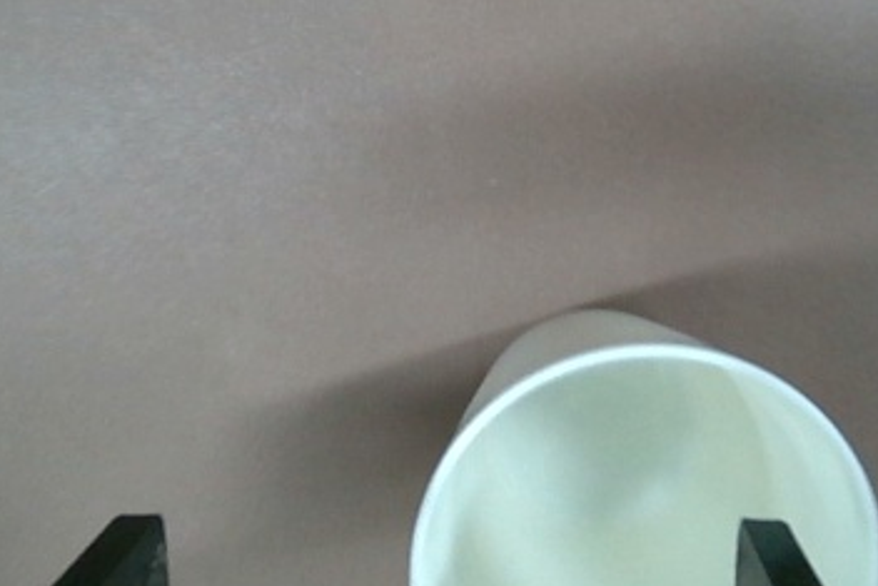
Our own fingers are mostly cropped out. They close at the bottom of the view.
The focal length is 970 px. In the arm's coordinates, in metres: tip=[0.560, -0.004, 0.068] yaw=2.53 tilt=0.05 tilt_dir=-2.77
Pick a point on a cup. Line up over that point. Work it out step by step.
Cup: at (607, 467)
Spot straight below the gripper: (451, 563)
Error right in the picture: about 0.035 m
Error up in the picture: about -0.005 m (as if seen from straight overhead; perspective puts the point's pixel above the landing spot)
Picture right, in the arm's axes = (cos(yaw), sin(yaw)) = (cos(2.53), sin(2.53)) = (-0.819, 0.574)
Picture up, in the arm's axes = (-sin(yaw), cos(yaw)) = (-0.574, -0.819)
Move = error right * picture right + error up * picture up = 0.035 * (-0.819, 0.574) + (-0.005) * (-0.574, -0.819) = (-0.026, 0.024) m
New position = tip + move = (0.560, -0.004) + (-0.026, 0.024) = (0.534, 0.020) m
Distance to move = sqrt((-0.026)^2 + 0.024^2) = 0.035 m
Lined up to begin with (within 0.02 m)? 0.035 >= 0.02, so no
